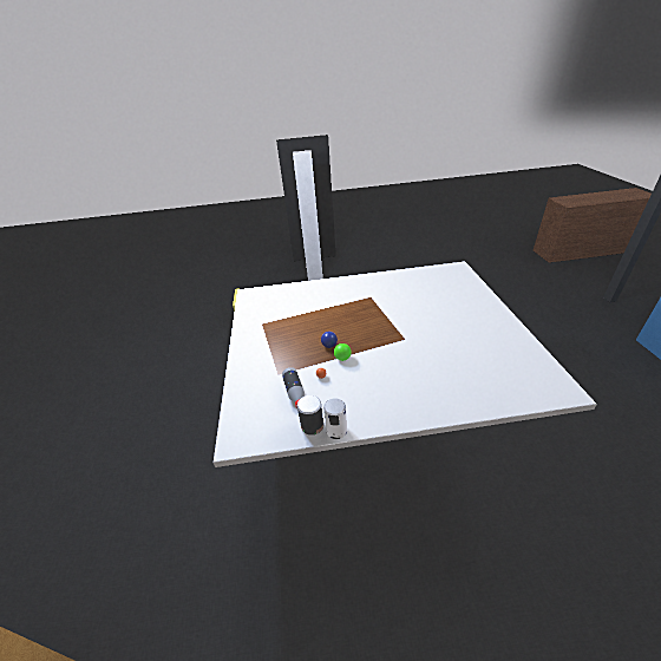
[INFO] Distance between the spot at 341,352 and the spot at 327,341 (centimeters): 9.3 cm
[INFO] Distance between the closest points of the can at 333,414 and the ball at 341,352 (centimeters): 27.2 cm
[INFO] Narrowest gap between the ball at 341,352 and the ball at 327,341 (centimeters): 2.8 cm
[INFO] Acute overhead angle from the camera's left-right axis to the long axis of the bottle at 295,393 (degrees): 72°
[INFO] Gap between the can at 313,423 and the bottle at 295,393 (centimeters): 3.7 cm
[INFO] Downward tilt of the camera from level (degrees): 38°
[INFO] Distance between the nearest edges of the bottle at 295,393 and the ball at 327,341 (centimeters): 17.1 cm
